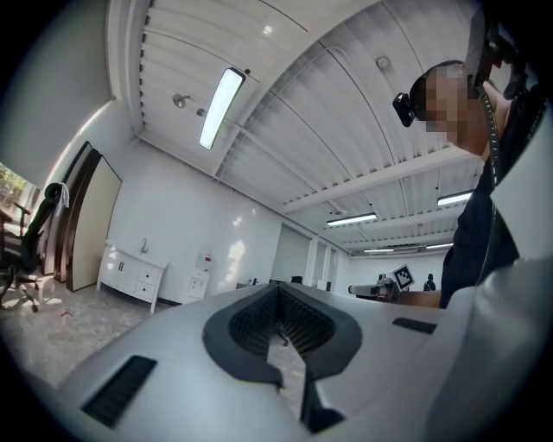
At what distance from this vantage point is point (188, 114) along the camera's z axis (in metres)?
1.458

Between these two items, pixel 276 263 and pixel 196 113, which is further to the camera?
pixel 276 263

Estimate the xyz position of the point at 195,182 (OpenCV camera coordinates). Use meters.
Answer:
(-1.769, -0.821, 2.507)

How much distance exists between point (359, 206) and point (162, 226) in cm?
423.1

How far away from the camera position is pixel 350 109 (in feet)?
3.561

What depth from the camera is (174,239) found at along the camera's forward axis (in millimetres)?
2095

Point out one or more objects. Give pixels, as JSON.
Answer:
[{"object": "cabinet", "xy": [130, 277]}]

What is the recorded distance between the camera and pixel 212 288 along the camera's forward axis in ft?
7.759

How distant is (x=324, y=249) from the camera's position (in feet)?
16.864

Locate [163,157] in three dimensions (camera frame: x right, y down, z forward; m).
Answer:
(-2.422, -1.345, 2.100)

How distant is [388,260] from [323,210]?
4368 millimetres

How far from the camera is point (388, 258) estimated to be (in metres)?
4.610

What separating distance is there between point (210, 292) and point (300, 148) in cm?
314.5

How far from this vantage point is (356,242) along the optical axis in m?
5.081

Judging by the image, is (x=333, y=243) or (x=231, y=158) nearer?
(x=231, y=158)

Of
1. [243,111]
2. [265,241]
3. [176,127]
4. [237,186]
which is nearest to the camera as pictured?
[243,111]

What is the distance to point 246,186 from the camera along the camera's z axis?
120.82 inches

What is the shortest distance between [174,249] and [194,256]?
0.423 metres
